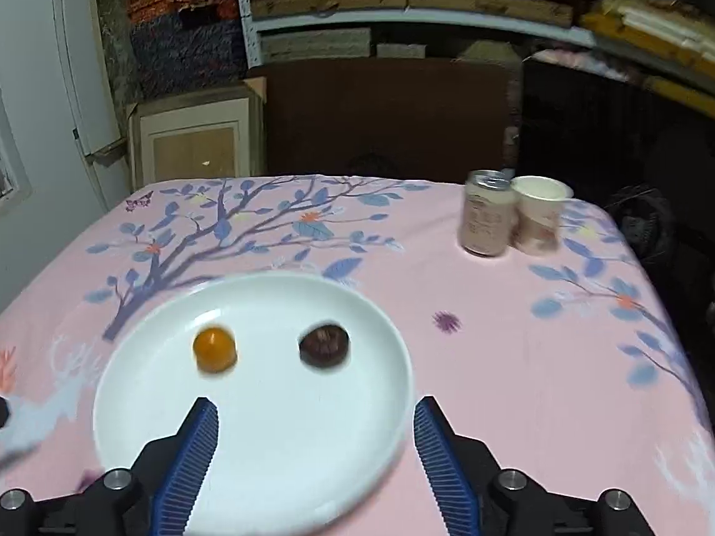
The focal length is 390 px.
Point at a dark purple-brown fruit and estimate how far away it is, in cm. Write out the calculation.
Location: (323, 347)
Edges: (299, 350), (348, 342)
Span in pixels = sqrt((348 - 299)^2 + (350 - 342)^2) = 50 px
Actual span: about 4.1 cm
Distance from the camera = focal length * actual span / span in pixels = 390 * 4.1 / 50 = 32.0 cm
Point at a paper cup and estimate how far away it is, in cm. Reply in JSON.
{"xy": [542, 195], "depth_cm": 37.6}
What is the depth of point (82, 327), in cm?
39.9
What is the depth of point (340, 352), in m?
0.31
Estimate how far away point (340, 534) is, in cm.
22.2
